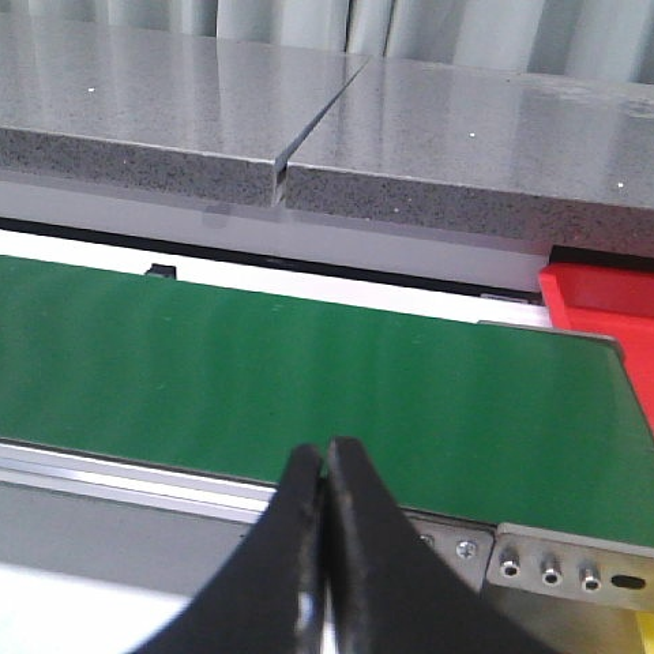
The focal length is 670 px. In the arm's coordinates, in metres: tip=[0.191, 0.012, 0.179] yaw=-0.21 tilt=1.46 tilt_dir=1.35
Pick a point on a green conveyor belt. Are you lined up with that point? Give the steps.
Green conveyor belt: at (485, 423)
Going straight down, the gripper lands: below the image
Offset right in the image ≈ 0.074 m
Offset up in the image ≈ 0.155 m
Image right, in the arm's axes = (cos(yaw), sin(yaw)) = (cos(-0.21), sin(-0.21)) = (0.978, -0.208)
Image up, in the arm's axes = (-sin(yaw), cos(yaw)) = (0.208, 0.978)
Move = offset right × image right + offset up × image up = 0.074 × (0.978, -0.208) + 0.155 × (0.208, 0.978) = (0.105, 0.136) m
Target = tip + move = (0.191, 0.012) + (0.105, 0.136) = (0.296, 0.148) m
Length of the move = √(0.105² + 0.136²) = 0.172 m
Lined up (within 0.02 m)? 0.172 ≥ 0.02, so no
